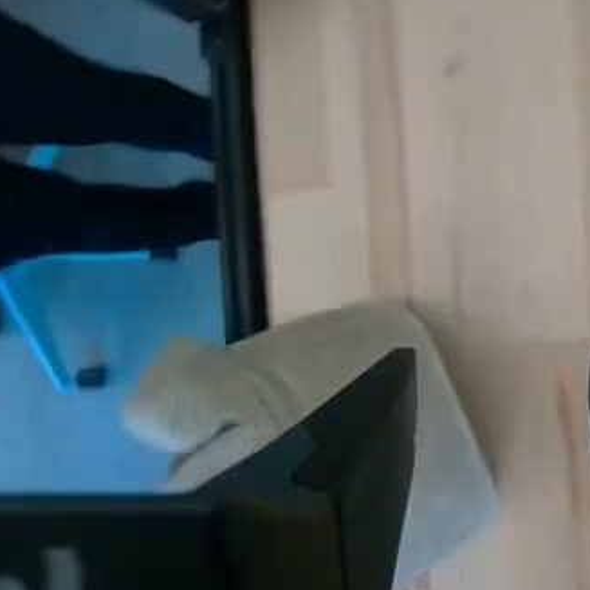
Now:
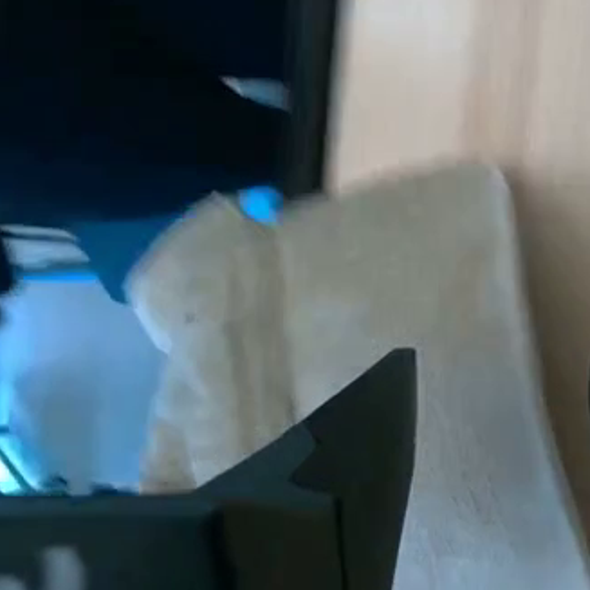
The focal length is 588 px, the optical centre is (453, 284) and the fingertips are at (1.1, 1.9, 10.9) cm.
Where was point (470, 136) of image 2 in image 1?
[376, 286]
